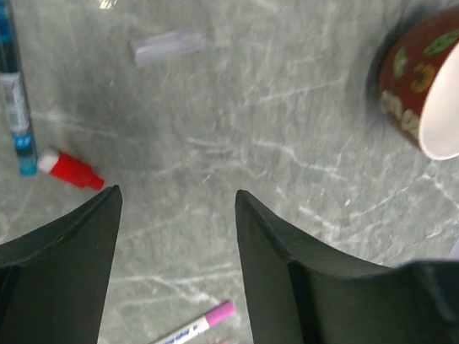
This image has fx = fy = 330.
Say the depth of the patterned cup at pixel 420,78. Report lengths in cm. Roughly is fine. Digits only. 21
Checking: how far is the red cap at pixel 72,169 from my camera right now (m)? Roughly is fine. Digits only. 0.20
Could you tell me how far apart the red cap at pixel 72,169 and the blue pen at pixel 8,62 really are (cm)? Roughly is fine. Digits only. 7
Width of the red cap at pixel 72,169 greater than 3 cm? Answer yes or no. no
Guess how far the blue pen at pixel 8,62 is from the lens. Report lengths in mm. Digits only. 160
